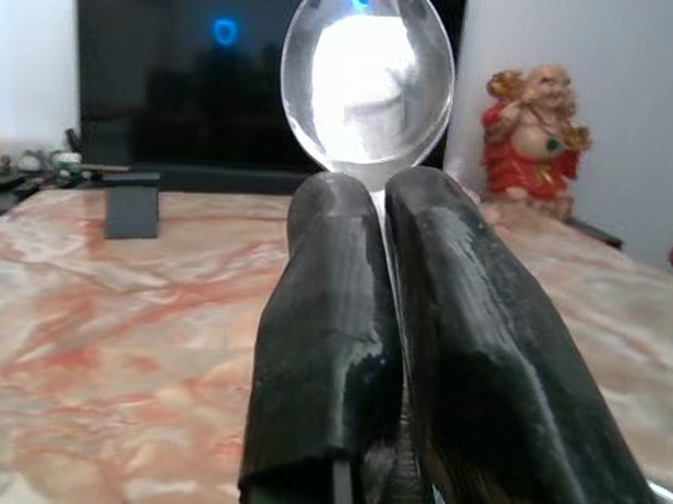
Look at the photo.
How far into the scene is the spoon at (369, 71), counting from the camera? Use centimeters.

11.8 centimeters

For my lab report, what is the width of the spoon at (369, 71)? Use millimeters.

47 millimeters

